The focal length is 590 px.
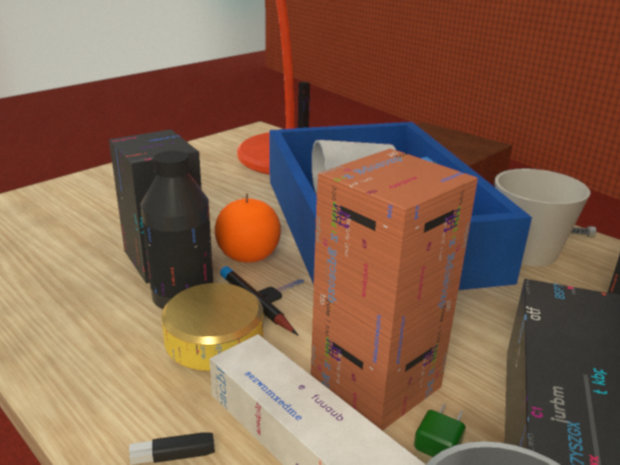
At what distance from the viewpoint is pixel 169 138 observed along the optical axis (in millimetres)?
578

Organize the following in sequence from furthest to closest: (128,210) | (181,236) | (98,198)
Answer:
(98,198)
(128,210)
(181,236)

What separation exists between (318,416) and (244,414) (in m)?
0.060

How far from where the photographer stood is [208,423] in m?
0.421

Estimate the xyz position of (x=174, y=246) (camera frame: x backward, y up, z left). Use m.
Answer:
(-0.507, -0.012, 0.118)

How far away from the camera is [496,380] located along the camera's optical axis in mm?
475

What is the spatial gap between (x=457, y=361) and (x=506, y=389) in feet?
0.147

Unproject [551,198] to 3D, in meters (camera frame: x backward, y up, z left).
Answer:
(-0.663, 0.037, -0.263)

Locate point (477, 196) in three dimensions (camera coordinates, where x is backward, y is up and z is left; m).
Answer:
(-0.638, 0.039, -0.177)

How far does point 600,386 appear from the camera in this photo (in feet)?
1.195

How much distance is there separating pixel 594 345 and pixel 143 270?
395 millimetres

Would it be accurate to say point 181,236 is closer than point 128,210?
Yes

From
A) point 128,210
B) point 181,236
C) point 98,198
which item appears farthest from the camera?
point 98,198

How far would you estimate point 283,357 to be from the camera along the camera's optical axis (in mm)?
432

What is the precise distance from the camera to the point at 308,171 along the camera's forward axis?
80.9cm

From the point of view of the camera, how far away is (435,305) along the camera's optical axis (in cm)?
40.7

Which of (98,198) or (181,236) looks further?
(98,198)

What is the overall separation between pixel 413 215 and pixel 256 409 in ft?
0.553

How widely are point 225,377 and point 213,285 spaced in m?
0.118

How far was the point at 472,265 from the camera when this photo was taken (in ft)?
1.894

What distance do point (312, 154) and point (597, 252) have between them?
13.85 inches

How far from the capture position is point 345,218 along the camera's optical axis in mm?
378

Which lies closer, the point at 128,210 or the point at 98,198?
the point at 128,210
